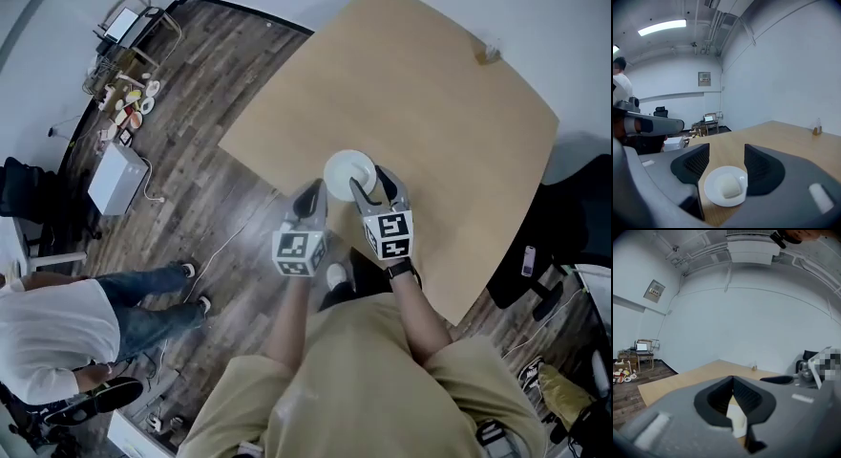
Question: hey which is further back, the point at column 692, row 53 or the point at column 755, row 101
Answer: point at column 692, row 53

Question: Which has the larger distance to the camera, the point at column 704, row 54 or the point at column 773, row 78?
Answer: point at column 704, row 54

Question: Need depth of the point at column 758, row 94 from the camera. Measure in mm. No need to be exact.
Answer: 968

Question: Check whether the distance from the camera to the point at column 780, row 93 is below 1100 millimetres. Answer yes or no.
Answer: yes

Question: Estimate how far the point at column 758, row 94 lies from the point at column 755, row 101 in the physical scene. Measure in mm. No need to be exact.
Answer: 127

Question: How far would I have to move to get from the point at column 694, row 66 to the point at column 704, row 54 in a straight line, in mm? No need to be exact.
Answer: 612

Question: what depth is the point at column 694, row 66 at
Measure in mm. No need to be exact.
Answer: 1868

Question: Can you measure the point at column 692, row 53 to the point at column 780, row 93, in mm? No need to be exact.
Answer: 2847

